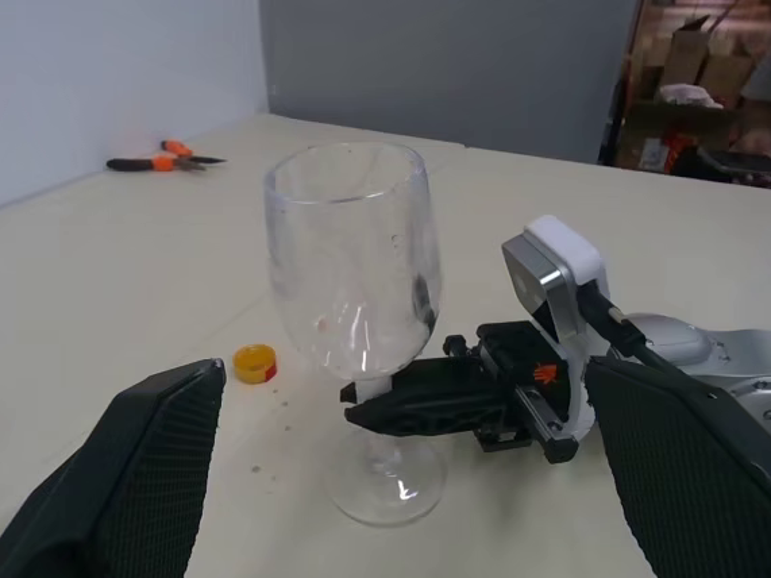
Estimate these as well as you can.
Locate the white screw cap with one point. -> Not in the image.
